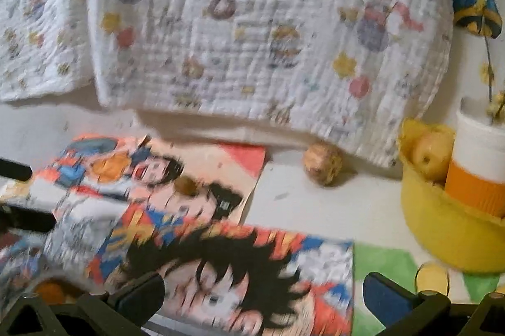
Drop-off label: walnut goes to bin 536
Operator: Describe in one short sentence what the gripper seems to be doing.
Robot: The open gripper seems to be moving over a table, perhaps to pick up one of the small round items.
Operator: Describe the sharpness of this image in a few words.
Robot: Somewhat soft and grainy.
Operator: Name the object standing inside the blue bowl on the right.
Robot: The bowl is yellow; a white and orange container is in or beside it.
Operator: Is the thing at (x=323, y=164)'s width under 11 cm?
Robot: yes
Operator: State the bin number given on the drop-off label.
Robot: Bin 536
